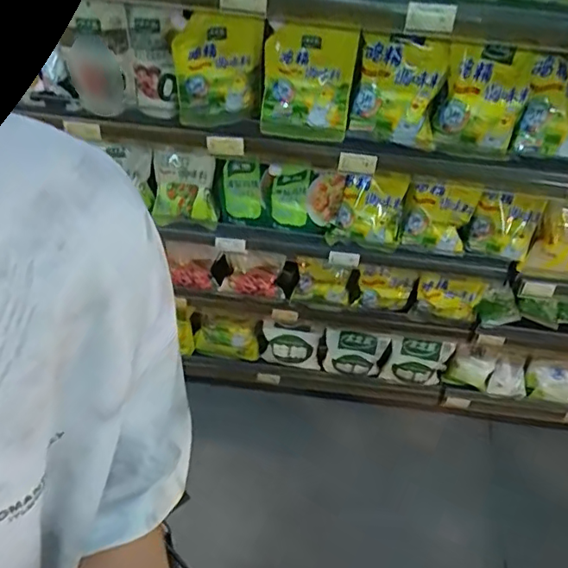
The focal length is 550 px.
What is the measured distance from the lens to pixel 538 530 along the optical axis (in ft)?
4.90

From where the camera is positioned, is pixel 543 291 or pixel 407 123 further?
pixel 543 291

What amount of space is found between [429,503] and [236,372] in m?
0.65

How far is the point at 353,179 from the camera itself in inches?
43.31

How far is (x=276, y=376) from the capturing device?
155.2 cm

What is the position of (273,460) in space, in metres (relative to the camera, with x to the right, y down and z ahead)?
(-0.030, 0.494, 1.551)

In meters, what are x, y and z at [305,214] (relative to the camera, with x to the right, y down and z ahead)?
(0.044, -0.145, 1.154)

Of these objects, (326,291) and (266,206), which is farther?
(326,291)

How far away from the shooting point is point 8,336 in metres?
0.22

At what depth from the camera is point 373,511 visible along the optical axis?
1.48 metres

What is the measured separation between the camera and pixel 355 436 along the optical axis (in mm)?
1677

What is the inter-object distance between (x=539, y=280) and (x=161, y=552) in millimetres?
1023

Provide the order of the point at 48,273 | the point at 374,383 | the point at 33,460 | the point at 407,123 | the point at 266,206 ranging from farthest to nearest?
the point at 374,383
the point at 266,206
the point at 407,123
the point at 33,460
the point at 48,273

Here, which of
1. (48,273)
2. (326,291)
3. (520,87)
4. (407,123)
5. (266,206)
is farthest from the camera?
(326,291)

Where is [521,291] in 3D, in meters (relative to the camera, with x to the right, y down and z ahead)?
(0.523, 0.016, 1.218)

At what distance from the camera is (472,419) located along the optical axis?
1.62 meters

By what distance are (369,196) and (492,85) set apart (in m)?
0.31

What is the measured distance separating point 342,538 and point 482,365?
23.77 inches

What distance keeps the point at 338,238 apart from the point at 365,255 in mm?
70

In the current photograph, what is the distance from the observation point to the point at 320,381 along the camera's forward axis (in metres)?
1.61

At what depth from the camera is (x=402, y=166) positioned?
1023 millimetres

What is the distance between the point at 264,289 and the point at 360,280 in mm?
238

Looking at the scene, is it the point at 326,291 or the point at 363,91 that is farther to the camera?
the point at 326,291
